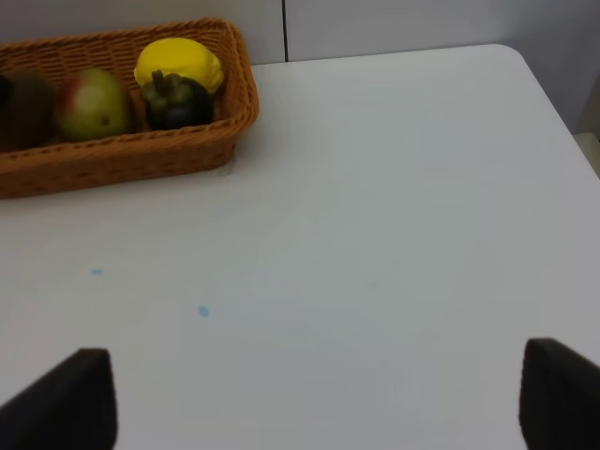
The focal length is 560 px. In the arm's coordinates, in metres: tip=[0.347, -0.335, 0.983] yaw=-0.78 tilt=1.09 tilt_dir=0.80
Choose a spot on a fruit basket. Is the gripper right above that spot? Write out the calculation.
Fruit basket: pixel (61, 166)
Where the gripper would land: below the image
Gap right in the image ≈ -0.215 m
Gap up in the image ≈ 0.312 m
Image right, in the arm's axes = (cos(yaw), sin(yaw)) = (cos(-0.78), sin(-0.78)) = (0.711, -0.703)
Image up, in the arm's axes = (-sin(yaw), cos(yaw)) = (0.703, 0.711)
Move = gap right * image right + gap up * image up = -0.215 * (0.711, -0.703) + 0.312 * (0.703, 0.711) = (0.066, 0.373) m
Target = tip + move = (0.347, -0.335) + (0.066, 0.373) = (0.413, 0.038) m
Distance to move = sqrt(0.066^2 + 0.373^2) = 0.379 m
Lined up (within 0.02 m)? 0.379 >= 0.02, so no
